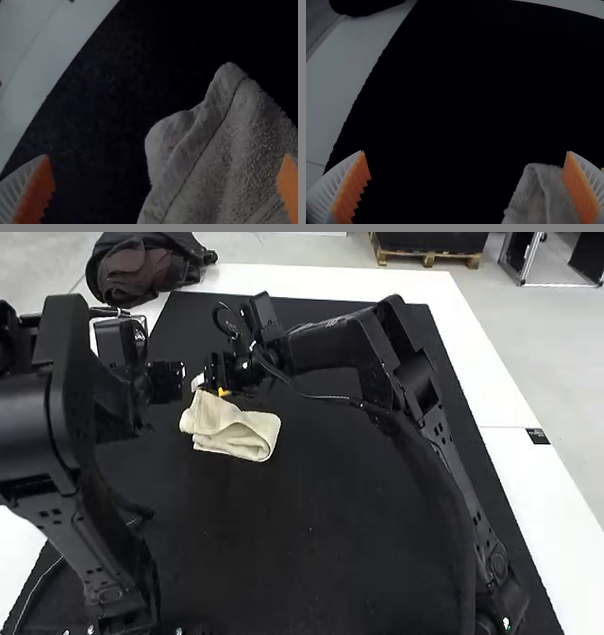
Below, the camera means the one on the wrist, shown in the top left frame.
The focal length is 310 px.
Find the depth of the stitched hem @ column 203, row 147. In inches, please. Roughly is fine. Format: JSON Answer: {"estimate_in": 6}
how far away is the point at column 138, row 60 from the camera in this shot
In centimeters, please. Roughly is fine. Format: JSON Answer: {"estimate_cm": 29}
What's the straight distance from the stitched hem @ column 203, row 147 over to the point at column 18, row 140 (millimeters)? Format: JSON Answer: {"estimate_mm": 369}
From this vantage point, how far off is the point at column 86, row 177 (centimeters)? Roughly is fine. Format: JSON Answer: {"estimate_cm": 28}
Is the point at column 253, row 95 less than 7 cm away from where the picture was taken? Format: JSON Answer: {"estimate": false}
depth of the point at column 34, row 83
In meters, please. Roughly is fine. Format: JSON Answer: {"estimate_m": 0.46}
